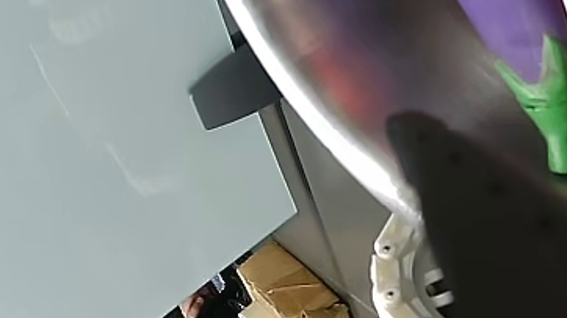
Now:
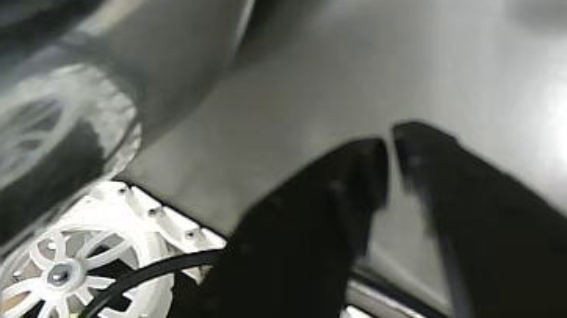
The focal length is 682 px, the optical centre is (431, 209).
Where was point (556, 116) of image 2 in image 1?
out of view
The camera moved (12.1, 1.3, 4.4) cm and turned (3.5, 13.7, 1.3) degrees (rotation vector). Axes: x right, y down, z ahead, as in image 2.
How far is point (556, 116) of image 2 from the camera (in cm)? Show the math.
In image 1: out of view, so can't triangulate
Depth by eye: about 14.2 cm
